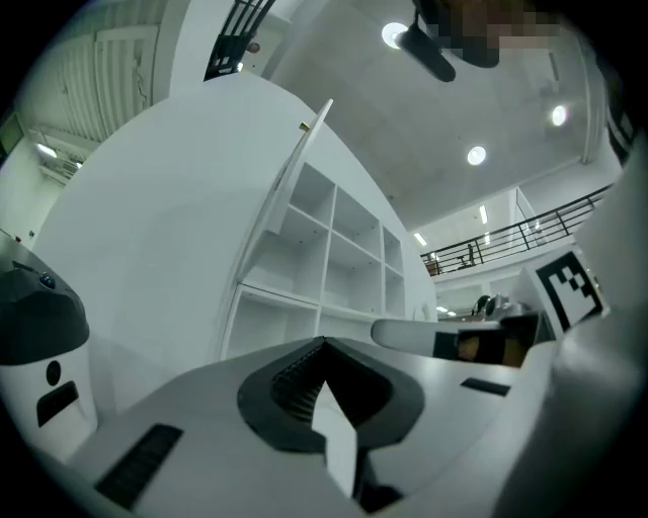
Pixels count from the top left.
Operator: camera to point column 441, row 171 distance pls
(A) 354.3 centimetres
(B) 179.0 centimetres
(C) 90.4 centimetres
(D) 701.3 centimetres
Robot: (A)
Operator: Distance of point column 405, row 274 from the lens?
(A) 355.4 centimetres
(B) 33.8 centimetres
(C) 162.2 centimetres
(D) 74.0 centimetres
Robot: (C)
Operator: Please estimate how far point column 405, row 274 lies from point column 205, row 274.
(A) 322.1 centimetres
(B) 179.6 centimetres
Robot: (B)
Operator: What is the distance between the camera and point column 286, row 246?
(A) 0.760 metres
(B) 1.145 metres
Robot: (A)
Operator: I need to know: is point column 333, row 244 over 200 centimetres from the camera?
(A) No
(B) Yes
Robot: (A)
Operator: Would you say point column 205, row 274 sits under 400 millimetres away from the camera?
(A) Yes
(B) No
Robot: (B)
